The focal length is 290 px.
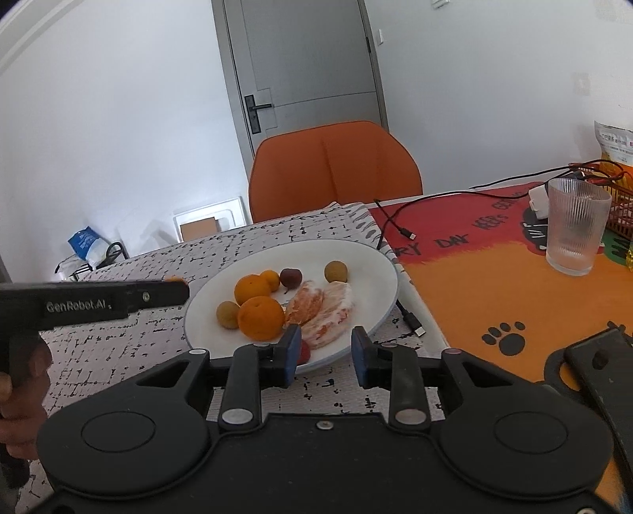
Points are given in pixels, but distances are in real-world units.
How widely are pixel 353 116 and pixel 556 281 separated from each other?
1625mm

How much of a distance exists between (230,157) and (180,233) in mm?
578

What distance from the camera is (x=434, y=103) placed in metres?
1.055

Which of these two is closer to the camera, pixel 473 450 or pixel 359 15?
pixel 473 450

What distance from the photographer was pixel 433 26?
813mm

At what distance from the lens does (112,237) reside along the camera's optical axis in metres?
1.720

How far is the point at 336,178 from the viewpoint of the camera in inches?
33.03

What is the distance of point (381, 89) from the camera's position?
1556mm

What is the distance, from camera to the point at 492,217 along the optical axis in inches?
17.19

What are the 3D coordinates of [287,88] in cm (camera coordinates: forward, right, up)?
(149.8, -21.8, 99.8)

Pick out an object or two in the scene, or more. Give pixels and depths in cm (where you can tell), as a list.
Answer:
- checked cloth (131, 340): 30.2 cm
- peeled tangerine (323, 312): 26.3 cm
- little red fruit (304, 352)

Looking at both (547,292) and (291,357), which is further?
(547,292)

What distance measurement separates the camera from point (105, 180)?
1.542 meters

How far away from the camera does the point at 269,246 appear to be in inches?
18.08

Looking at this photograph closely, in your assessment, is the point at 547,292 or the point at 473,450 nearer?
the point at 473,450

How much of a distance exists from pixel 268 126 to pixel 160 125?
695 mm

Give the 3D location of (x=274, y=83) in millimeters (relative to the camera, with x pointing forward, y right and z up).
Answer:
(1473, -293, 1026)

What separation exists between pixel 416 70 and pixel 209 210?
141.9 centimetres
